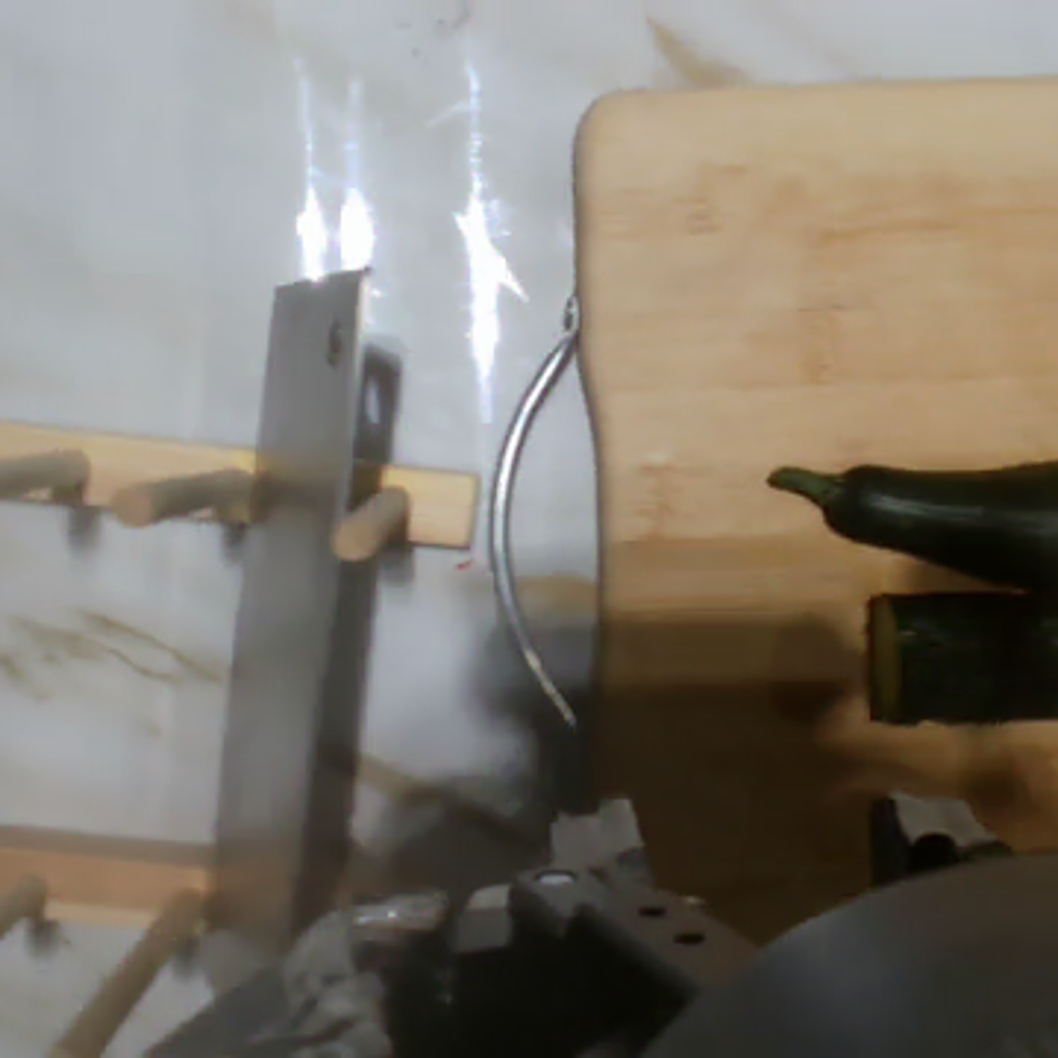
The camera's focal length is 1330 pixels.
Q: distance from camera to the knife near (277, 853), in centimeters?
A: 32.8 centimetres
